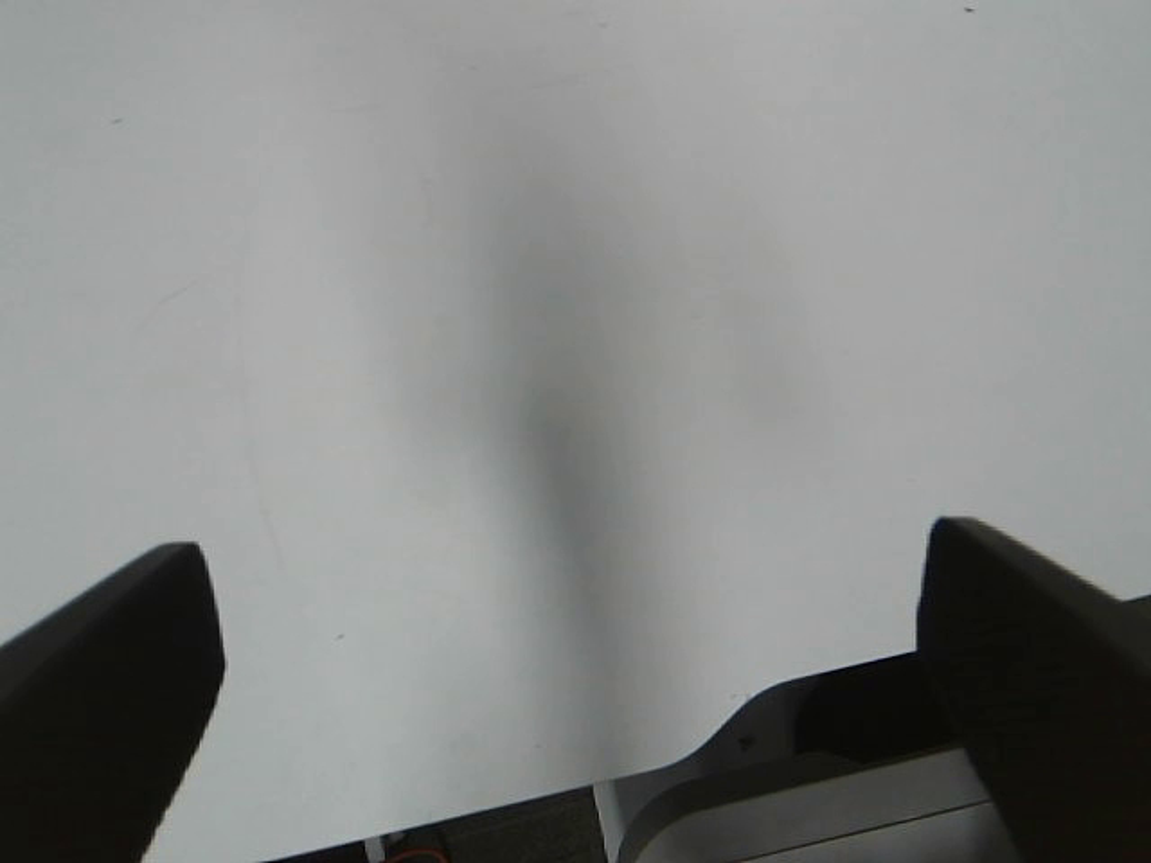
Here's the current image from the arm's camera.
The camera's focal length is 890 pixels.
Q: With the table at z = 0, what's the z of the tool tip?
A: 24.9 cm
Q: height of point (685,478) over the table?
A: 0.0 cm
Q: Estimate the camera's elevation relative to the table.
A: 36.8 cm
